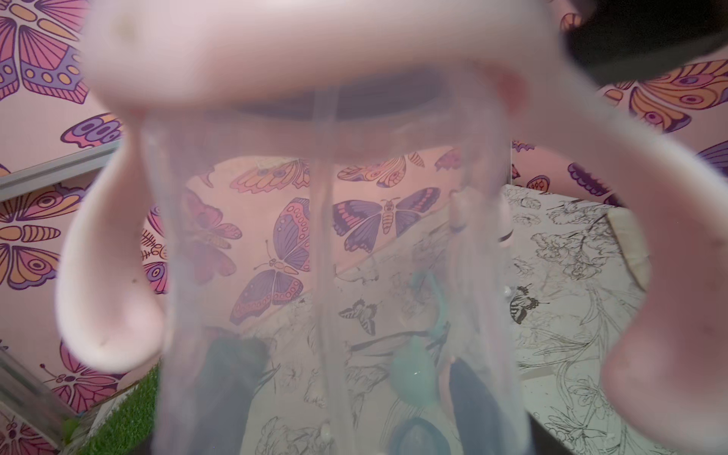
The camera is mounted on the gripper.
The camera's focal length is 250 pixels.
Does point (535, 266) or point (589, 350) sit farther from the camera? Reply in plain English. Point (535, 266) is more distant.
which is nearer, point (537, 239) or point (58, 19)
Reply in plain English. Point (58, 19) is closest.
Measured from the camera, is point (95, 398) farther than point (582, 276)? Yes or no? yes
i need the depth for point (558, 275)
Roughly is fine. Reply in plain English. That's 0.46 metres.
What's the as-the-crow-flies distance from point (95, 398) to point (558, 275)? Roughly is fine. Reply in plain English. 0.93 metres or so.
